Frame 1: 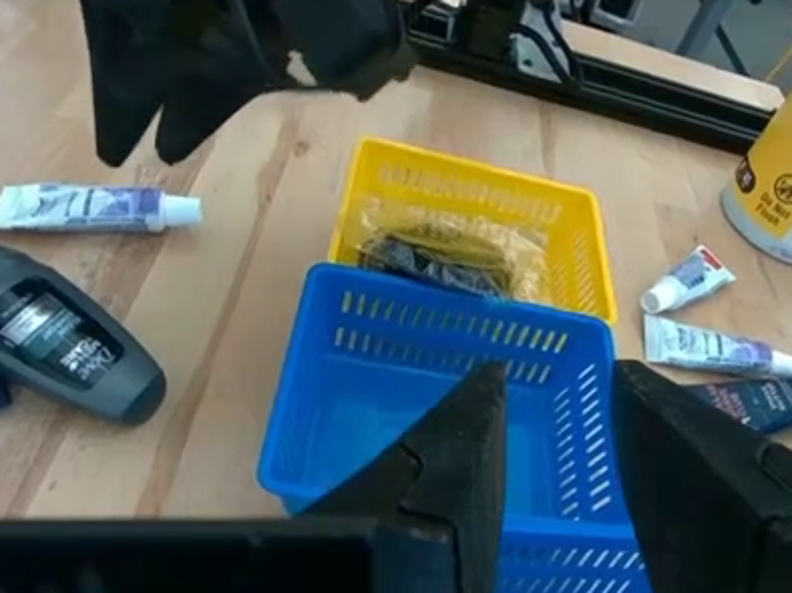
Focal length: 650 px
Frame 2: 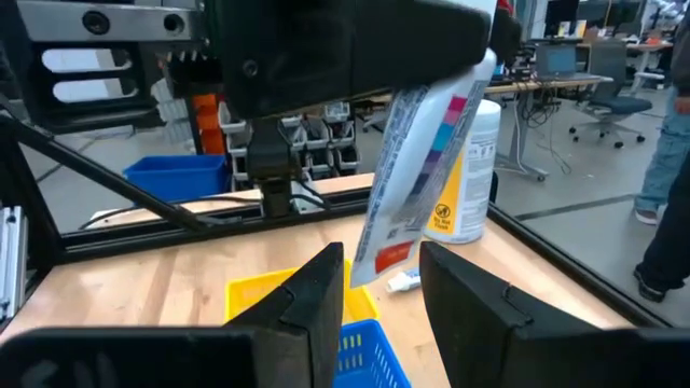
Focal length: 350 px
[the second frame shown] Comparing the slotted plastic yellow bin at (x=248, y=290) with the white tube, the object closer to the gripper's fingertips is the white tube.
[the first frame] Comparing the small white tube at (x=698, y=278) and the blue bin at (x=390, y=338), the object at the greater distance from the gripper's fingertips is the small white tube.
